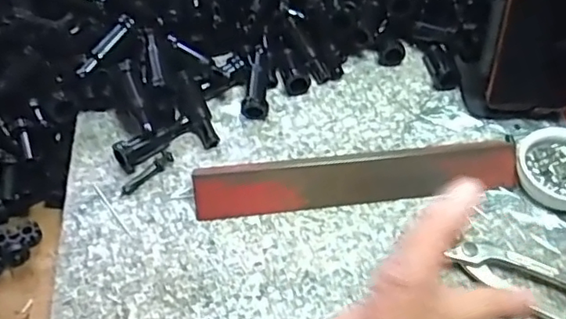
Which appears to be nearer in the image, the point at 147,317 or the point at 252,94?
the point at 147,317

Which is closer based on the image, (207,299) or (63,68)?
(207,299)

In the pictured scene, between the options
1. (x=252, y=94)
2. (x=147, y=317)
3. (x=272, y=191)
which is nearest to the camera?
(x=147, y=317)

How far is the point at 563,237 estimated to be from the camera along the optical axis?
1.517 feet

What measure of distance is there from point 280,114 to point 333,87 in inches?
2.41

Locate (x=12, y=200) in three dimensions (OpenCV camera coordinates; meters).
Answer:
(-0.213, 0.033, 0.477)

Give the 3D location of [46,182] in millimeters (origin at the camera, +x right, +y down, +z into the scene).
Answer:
(-189, 19, 483)

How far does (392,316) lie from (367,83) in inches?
16.18

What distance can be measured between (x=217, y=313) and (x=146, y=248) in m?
0.077

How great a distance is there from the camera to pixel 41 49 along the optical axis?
51.4cm

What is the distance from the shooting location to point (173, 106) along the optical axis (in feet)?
1.709

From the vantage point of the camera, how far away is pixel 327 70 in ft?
1.830

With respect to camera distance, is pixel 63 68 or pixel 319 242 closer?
pixel 319 242

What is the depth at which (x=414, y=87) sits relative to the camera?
56.1 cm

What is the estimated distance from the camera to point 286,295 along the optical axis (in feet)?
1.397

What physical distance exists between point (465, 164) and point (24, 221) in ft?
1.181

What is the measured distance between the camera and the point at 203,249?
0.448 metres

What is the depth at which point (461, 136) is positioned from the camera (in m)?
0.527

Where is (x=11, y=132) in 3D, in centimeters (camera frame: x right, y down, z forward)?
(-22.0, -2.1, 49.3)

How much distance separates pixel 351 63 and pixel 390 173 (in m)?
0.150

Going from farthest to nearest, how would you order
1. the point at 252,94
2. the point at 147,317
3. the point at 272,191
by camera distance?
the point at 252,94
the point at 272,191
the point at 147,317

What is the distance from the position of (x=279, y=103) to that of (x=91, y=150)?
167mm

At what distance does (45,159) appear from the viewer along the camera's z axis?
0.488 m
